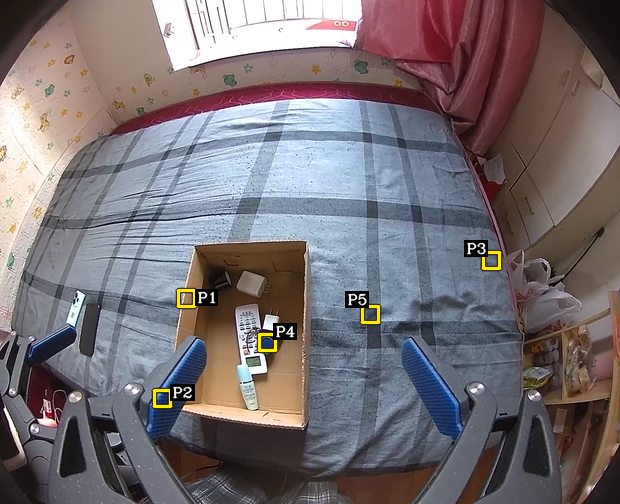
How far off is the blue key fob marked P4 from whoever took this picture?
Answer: 41.4 cm
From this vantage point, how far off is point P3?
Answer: 45.6 cm
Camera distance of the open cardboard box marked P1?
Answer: 37.7 cm
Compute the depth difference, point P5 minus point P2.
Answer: 37.8 cm
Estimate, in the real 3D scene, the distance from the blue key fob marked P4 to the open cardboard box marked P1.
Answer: 16.6 cm
